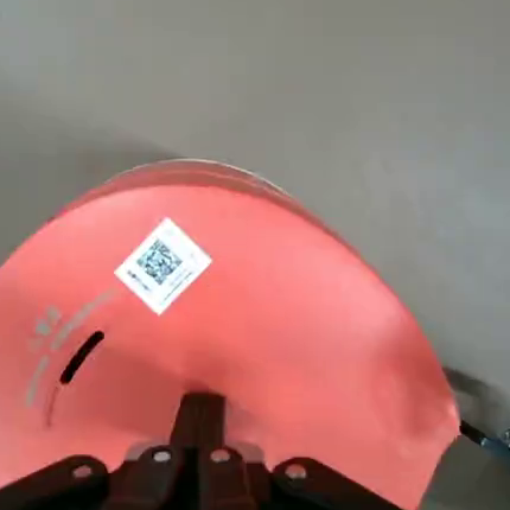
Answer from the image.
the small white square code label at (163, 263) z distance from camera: 0.15 m
